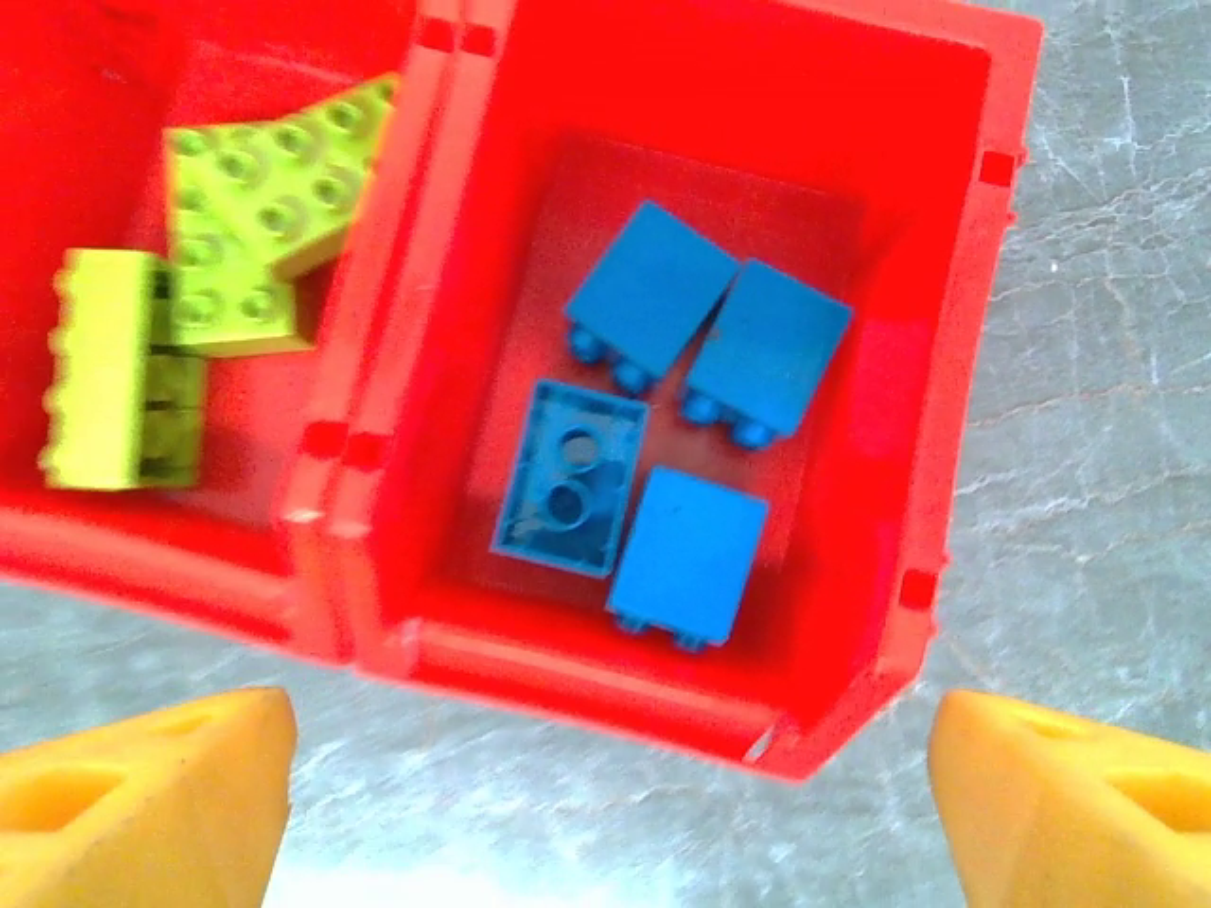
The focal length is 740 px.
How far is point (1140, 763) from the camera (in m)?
0.071
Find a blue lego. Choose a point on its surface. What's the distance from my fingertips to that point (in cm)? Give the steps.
Where the fingertips would meet: at (616, 725), depth ≈ 9.3 cm
Blue lego: at (695, 534), depth ≈ 19.0 cm
Forward = object depth - fingertip depth = 19.0 - 9.3 = 9.7 cm
Right of the fingertips ≈ 2.1 cm
Down from the fingertips ≈ -1.3 cm
Total distance = √(forward² + right² + down²) = √(9.7² + 2.1² + (-1.3)²) = 10.0 cm
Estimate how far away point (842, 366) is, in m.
0.206
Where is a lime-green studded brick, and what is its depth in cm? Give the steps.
Location: (123, 398)
Opposite edges: (117, 488), (133, 253)
Apparent size = √((133 - 117)² + (488 - 253)²) = 236 px
Real size ≈ 6.3 cm
Depth = focal length · real size / apparent size = 740 · 6.3 / 236 = 19.8 cm
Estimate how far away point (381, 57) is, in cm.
21.5
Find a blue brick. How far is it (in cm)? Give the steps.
Location: (581, 439)
Opposite edges: (550, 564), (592, 391)
Apparent size = √((592 - 550)² + (564 - 391)²) = 178 px
Real size ≈ 4.7 cm
Depth = focal length · real size / apparent size = 740 · 4.7 / 178 = 19.5 cm
